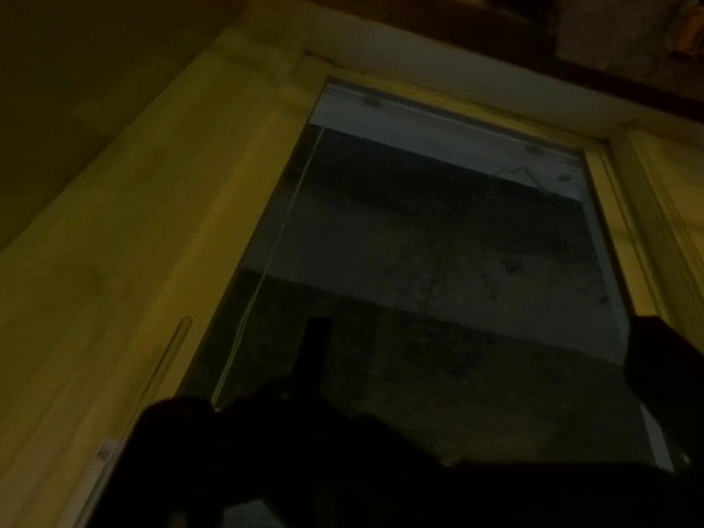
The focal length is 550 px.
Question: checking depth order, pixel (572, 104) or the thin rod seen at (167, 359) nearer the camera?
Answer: That's the thin rod seen at (167, 359).

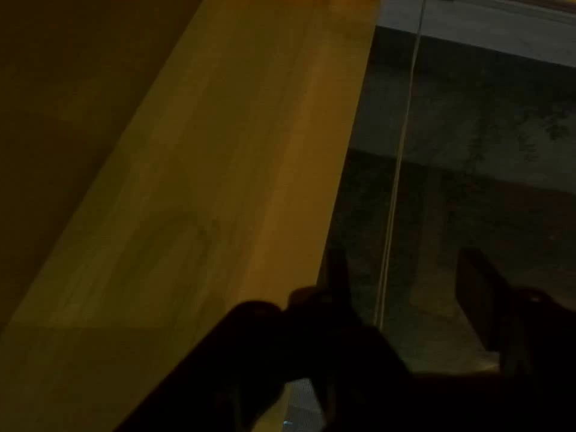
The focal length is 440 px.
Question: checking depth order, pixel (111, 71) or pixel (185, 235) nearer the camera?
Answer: That's pixel (185, 235).

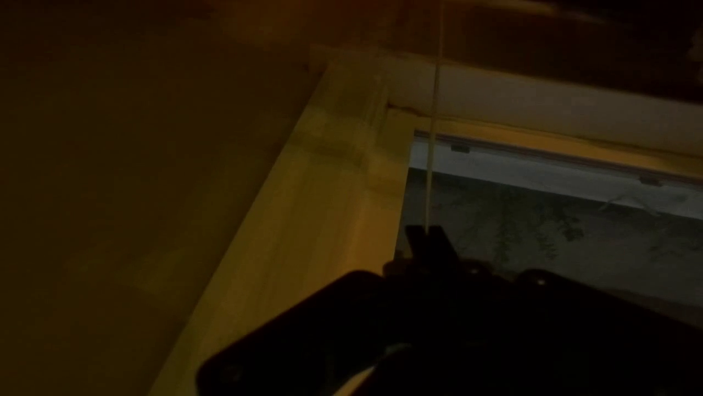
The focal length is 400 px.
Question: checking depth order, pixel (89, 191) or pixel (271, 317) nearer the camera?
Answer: That's pixel (271, 317).

